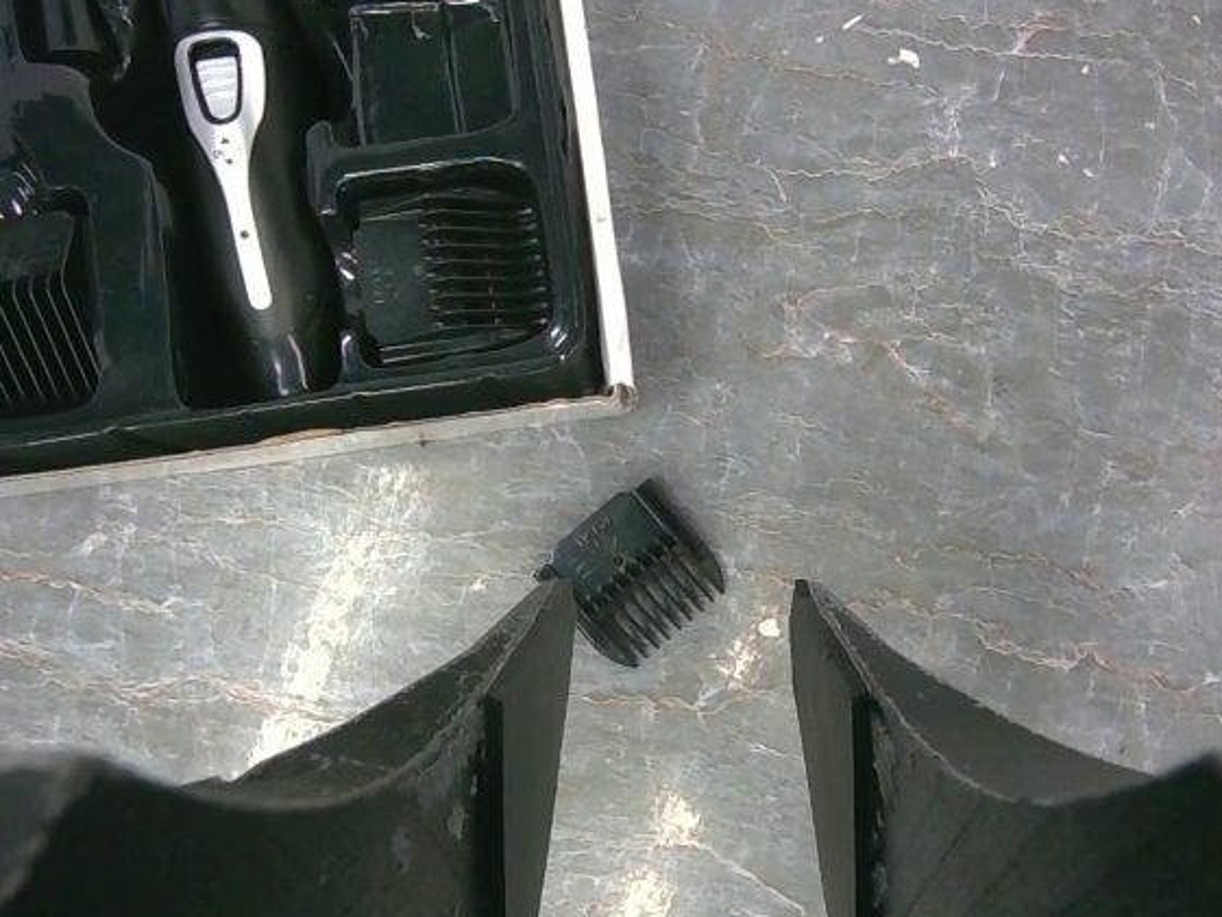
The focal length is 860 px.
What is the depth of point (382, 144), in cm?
23.5
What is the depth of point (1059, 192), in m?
0.297
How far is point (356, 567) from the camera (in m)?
0.282
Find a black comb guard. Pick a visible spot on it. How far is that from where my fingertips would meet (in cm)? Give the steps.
Where the fingertips would meet: pixel (682, 602), depth: about 14.9 cm
Black comb guard: pixel (641, 573), depth: about 27.8 cm
Ahead = object depth - fingertip depth = 27.8 - 14.9 = 12.9 cm
Right of the fingertips: about -1.5 cm
Down from the fingertips: about 0.9 cm
Total distance = sqrt(ahead^2 + right^2 + down^2) = sqrt(12.9^2 + (-1.5)^2 + 0.9^2) = 13.0 cm
